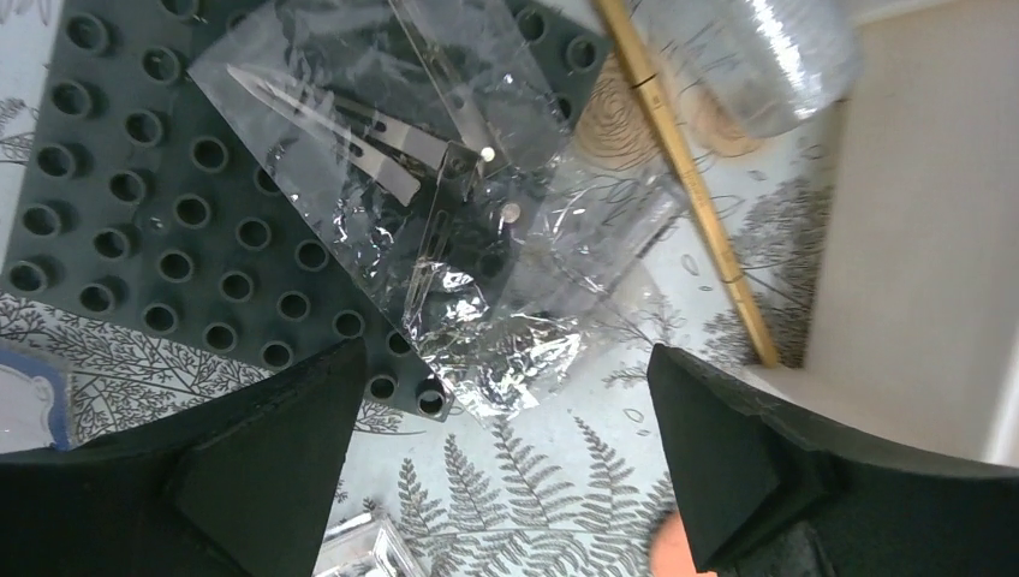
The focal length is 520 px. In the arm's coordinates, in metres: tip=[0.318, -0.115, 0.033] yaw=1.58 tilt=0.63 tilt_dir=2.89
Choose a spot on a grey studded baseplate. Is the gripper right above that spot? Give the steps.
Grey studded baseplate: at (132, 204)
Going straight down, the gripper lands at: (497, 343)
Gap right in the image ≈ -0.095 m
Gap up in the image ≈ 0.044 m
Image right, in the arm's axes = (cos(yaw), sin(yaw)) = (cos(1.58), sin(1.58)) = (-0.009, 1.000)
Image up, in the arm's axes = (-sin(yaw), cos(yaw)) = (-1.000, -0.009)
Move = gap right × image right + gap up × image up = -0.095 × (-0.009, 1.000) + 0.044 × (-1.000, -0.009) = (-0.043, -0.095) m
Target = tip + move = (0.318, -0.115) + (-0.043, -0.095) = (0.275, -0.210) m
Distance to move = √((-0.043)² + (-0.095)²) = 0.104 m
Lined up (within 0.02 m)? 0.104 ≥ 0.02, so no
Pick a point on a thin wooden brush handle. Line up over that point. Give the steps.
Thin wooden brush handle: at (691, 180)
Going straight down, the gripper lands at: (497, 343)
Gap right in the image ≈ 0.064 m
Gap up in the image ≈ 0.048 m
Image right, in the arm's axes = (cos(yaw), sin(yaw)) = (cos(1.58), sin(1.58)) = (-0.009, 1.000)
Image up, in the arm's axes = (-sin(yaw), cos(yaw)) = (-1.000, -0.009)
Move = gap right × image right + gap up × image up = 0.064 × (-0.009, 1.000) + 0.048 × (-1.000, -0.009) = (-0.049, 0.064) m
Target = tip + move = (0.318, -0.115) + (-0.049, 0.064) = (0.269, -0.051) m
Distance to move = √((-0.049)² + 0.064²) = 0.081 m
Lined up before moving (within 0.02 m)? 0.081 ≥ 0.02, so no
